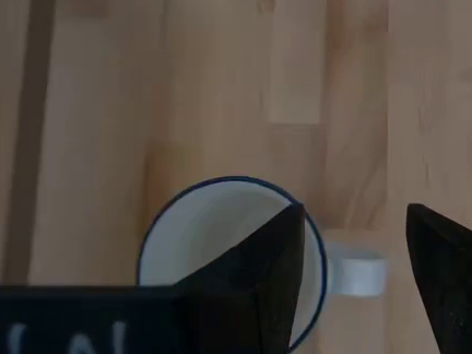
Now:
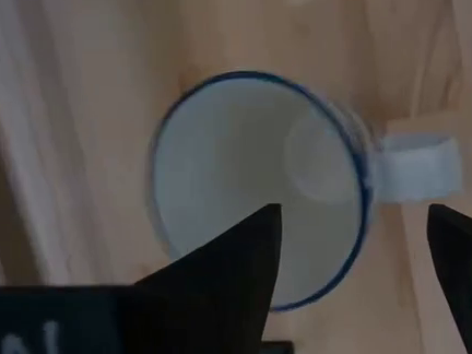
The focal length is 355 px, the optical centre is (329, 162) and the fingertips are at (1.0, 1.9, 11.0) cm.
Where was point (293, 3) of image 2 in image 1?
[272, 122]
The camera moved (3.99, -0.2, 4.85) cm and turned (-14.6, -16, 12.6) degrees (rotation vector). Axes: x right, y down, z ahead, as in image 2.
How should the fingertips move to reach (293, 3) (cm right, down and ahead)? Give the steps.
In image 1: (272, 122)
Lens distortion: small
With the camera's turn undone = (272, 122) rotated by (14.6, 16, -12.6) degrees = (353, 30)
Parallax in x = 353 - 293 = 60 px
Pixels from centre = 353 - 329 = 24 px
Depth = (focal length * move right - pixels from centre * move ahead) / parallax = (355 * 3.99 - 24 * 4.85) / 60 = (1416.45 - 116.4) / 60 = 1300.05 / 60 = 21.7 cm
Right of the camera = (x - centre x) * depth / focal length = (293 - 329) * 21.7 / 355 = -2.2 cm
Down from the camera = (y - centre y) * depth / focal length = (3 - 162) * 21.7 / 355 = -9.7 cm
Offset = (right, down, depth) - fingertips = (-2.2, -9.7, 21.7) - (1.0, 1.9, 11.0) = (-3.2, -11.6, 10.7) cm
Between the fingers? no
